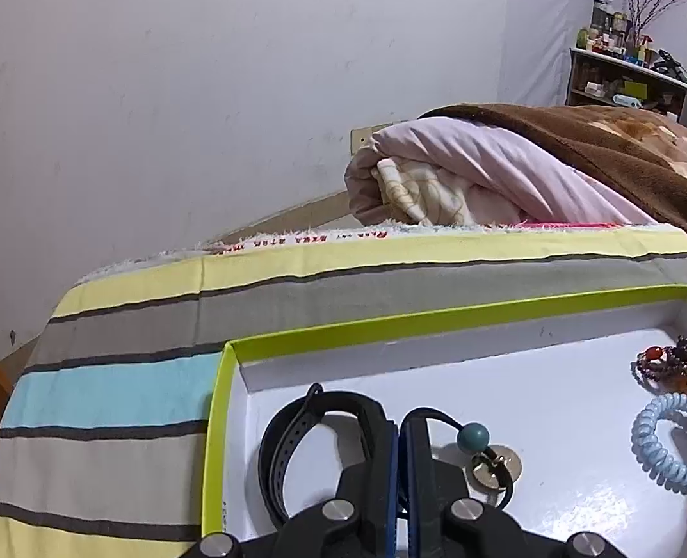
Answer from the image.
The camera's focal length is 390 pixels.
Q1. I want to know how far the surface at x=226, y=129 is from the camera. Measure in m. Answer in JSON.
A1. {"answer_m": 1.033}

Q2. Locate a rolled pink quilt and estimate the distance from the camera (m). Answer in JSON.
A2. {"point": [469, 171], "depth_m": 0.490}

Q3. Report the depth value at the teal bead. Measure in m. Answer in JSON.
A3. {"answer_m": 0.140}

